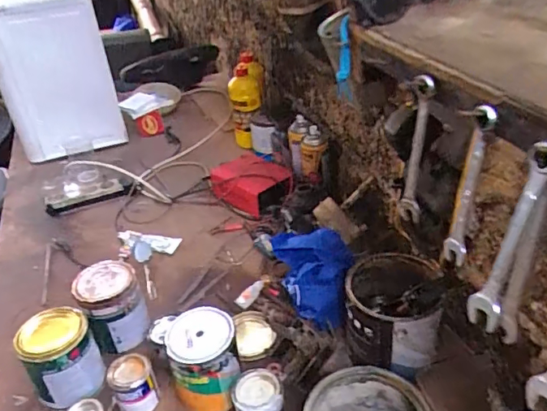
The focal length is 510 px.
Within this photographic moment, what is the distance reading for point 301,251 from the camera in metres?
0.922

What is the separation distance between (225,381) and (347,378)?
0.671 ft

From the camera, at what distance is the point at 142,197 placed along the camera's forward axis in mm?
1279

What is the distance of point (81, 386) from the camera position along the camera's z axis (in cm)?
79.3

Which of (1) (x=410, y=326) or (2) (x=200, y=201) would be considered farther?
(2) (x=200, y=201)

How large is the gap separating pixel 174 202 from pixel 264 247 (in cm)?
30.8

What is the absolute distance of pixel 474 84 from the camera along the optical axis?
0.367 m

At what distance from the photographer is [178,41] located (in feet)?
7.229

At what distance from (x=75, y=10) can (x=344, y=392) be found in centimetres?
90.5

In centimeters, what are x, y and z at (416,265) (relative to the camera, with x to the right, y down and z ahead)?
(23.4, 9.7, 82.5)

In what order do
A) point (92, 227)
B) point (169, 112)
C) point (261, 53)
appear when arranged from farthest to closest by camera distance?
point (169, 112)
point (261, 53)
point (92, 227)

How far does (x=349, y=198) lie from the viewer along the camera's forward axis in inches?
41.10

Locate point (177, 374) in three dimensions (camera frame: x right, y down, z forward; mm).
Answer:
(-144, 253, 758)

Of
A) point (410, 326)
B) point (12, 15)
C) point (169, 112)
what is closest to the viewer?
point (410, 326)

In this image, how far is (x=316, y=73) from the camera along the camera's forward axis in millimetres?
1104

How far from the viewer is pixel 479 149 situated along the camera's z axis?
37.2 cm

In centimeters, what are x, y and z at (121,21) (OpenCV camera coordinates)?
(-62.7, -75.8, 208.6)

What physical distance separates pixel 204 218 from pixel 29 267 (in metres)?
0.403

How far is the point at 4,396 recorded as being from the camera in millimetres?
851

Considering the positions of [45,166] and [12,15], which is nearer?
[12,15]

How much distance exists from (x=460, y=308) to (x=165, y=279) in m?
0.620

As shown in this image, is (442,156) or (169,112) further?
(169,112)

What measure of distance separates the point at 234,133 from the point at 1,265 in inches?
26.80
